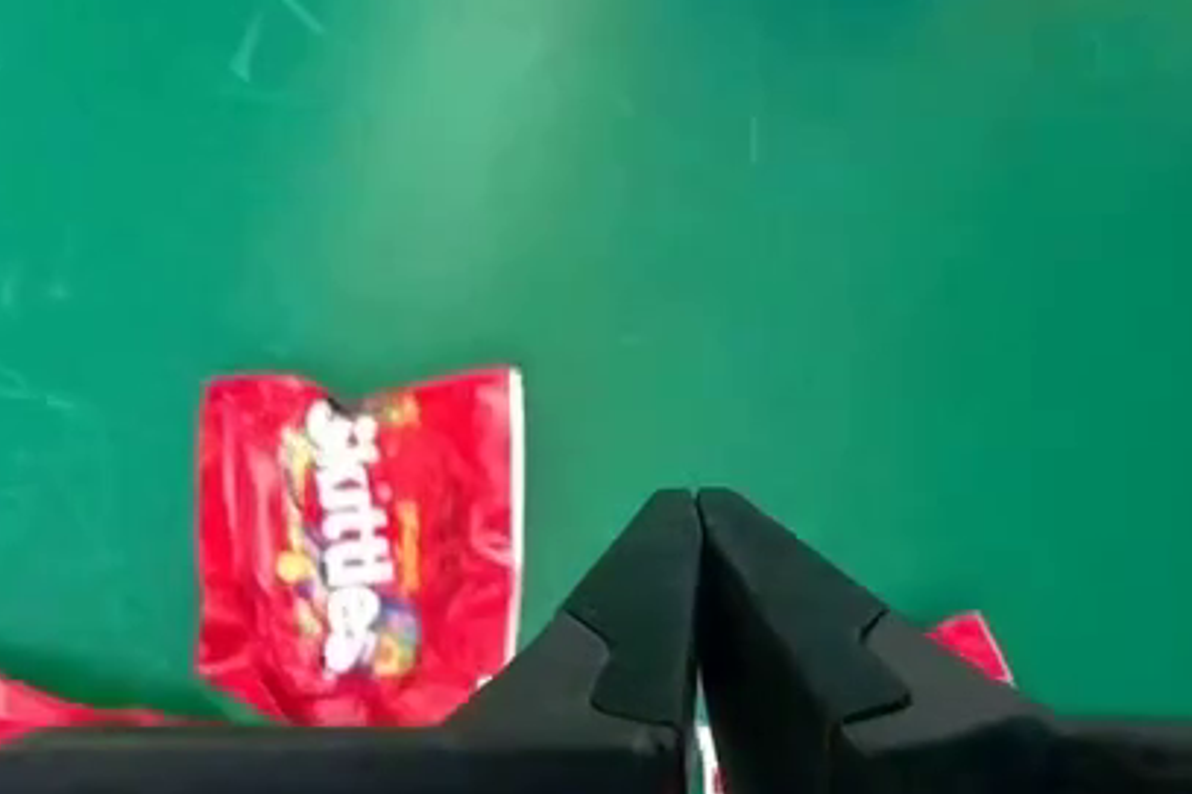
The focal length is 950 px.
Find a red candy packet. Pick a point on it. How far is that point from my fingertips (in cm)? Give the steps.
Where the fingertips would meet: at (703, 537), depth ≈ 11.0 cm
Red candy packet: at (358, 496), depth ≈ 20.3 cm
Ahead = object depth - fingertip depth = 20.3 - 11.0 = 9.3 cm
Right of the fingertips ≈ -6.5 cm
Down from the fingertips ≈ 0.8 cm
Straight-line distance = √(ahead² + right² + down²) = √(9.3² + (-6.5)² + 0.8²) = 11.4 cm
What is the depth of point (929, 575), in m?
0.26
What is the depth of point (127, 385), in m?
0.20
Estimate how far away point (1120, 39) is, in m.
0.28
